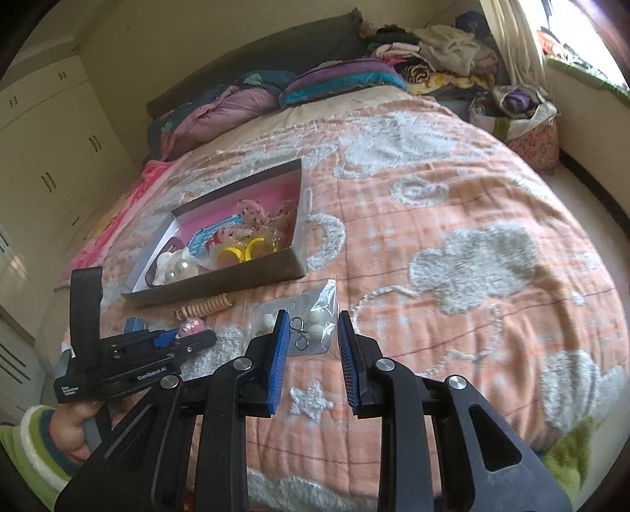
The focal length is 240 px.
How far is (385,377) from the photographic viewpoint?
68 millimetres

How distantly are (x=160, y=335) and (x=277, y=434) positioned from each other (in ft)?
0.533

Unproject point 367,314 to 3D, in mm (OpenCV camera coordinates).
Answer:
(47, 48, 199)

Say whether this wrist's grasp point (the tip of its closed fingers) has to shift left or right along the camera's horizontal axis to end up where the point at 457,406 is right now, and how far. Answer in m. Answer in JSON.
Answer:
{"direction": "right", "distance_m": 0.039}

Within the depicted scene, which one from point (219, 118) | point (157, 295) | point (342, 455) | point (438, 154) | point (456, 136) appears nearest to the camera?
point (342, 455)

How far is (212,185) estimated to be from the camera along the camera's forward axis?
55.3cm

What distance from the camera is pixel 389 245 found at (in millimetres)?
238

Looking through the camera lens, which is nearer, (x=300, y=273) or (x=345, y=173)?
(x=300, y=273)

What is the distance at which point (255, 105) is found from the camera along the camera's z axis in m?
1.143

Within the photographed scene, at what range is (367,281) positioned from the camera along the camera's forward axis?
0.727ft

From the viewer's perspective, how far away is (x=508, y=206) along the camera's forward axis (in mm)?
213

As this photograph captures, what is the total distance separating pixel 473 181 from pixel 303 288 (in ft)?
0.829

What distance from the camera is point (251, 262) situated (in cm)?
23.1

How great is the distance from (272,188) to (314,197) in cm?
10.3

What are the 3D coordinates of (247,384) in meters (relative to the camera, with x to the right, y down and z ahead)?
(-0.021, 0.040, 0.068)

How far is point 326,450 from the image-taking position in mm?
135

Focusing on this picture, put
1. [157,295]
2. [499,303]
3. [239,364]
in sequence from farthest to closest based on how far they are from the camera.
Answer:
[157,295], [499,303], [239,364]

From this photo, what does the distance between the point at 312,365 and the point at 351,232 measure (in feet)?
0.494

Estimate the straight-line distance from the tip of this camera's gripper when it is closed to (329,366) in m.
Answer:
0.070

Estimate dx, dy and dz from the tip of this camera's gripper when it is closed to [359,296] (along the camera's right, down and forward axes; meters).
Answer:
(0.041, -0.002, 0.085)

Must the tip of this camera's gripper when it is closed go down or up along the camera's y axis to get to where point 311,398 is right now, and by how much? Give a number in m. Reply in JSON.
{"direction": "down", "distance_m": 0.072}

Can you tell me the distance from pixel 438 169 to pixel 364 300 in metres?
0.225

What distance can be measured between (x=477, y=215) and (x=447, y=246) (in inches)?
2.59

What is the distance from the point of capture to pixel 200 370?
0.698 feet

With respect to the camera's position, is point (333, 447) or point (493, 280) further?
point (493, 280)

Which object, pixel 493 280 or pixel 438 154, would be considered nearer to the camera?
pixel 493 280

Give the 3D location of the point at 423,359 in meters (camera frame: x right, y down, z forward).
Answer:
(0.083, 0.076, 0.157)
